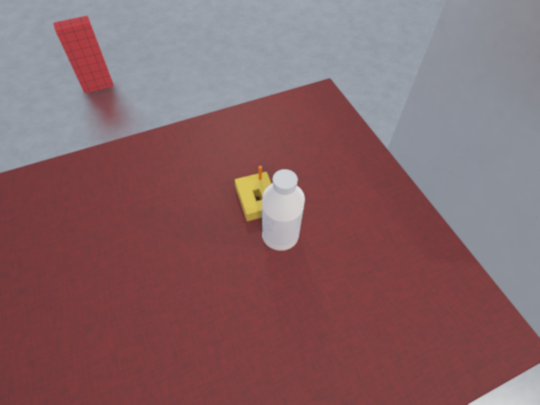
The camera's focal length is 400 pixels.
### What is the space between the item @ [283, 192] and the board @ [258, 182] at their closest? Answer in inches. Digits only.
0.4

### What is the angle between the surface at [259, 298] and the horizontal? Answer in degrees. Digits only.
0

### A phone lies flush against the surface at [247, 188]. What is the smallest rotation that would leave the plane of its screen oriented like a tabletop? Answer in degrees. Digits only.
1

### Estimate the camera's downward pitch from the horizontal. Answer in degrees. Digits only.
56

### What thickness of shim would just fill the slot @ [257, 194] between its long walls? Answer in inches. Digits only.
0.5

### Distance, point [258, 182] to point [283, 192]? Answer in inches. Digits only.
5.9

